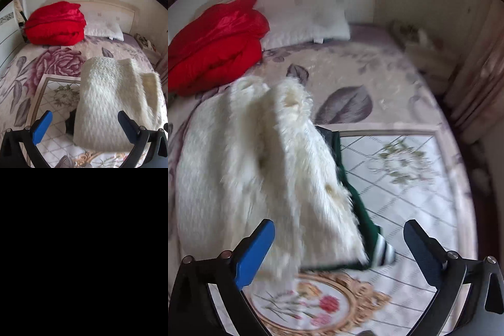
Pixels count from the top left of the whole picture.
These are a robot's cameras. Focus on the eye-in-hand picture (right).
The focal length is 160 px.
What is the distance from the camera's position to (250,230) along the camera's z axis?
0.13 m

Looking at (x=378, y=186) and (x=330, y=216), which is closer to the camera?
(x=330, y=216)

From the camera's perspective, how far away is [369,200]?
0.35 metres

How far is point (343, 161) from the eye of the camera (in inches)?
15.23

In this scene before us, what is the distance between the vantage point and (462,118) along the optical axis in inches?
43.10

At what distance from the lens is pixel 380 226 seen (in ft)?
1.06

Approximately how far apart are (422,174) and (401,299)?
1.051 ft

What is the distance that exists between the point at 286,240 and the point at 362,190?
0.826 ft

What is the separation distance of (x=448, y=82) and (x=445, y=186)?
4.553 feet

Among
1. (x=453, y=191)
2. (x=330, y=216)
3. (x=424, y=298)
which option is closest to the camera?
(x=330, y=216)

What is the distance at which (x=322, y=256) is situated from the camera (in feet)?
0.45

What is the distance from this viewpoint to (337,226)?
0.442 ft

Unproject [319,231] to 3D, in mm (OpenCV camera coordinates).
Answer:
(-15, 56, 132)

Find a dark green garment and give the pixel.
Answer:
[363, 220]

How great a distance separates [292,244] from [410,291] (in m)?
0.33

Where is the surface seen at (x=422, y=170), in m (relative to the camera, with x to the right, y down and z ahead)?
(0.229, 0.004, 0.379)

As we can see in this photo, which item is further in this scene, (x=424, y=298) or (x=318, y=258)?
(x=424, y=298)

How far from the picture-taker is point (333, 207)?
0.14 m
